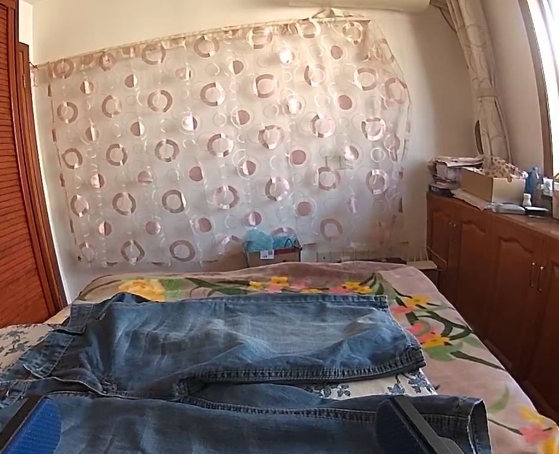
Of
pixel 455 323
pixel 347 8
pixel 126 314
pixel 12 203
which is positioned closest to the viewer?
pixel 126 314

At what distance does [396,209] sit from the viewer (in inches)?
85.55

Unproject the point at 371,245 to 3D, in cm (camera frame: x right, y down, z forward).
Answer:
(55.6, 9.7, 220.3)

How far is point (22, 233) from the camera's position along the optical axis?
47.15 inches

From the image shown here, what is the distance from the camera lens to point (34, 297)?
1219 millimetres

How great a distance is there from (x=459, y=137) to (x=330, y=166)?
2.879ft

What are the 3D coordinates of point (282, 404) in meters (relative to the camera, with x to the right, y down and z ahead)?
(0.006, 0.149, 0.292)

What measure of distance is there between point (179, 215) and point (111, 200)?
1.468ft

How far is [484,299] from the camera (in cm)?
157.6

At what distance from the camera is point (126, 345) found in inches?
14.50

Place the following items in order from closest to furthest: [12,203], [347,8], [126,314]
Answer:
[126,314], [12,203], [347,8]

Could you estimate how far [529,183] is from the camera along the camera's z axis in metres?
1.497

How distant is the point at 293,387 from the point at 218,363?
0.076 meters

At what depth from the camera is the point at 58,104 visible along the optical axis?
202.1 centimetres

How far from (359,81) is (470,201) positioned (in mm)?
925

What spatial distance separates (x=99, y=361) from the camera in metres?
0.348

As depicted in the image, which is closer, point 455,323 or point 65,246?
point 455,323

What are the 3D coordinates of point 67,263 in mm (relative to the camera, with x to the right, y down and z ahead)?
(-1404, 205, 2199)

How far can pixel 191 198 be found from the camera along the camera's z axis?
2162 mm

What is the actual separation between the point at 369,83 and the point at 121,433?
220.2 centimetres

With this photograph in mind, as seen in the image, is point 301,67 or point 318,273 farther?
point 301,67

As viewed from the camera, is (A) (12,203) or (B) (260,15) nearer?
(A) (12,203)

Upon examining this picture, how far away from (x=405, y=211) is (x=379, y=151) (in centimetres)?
39.0
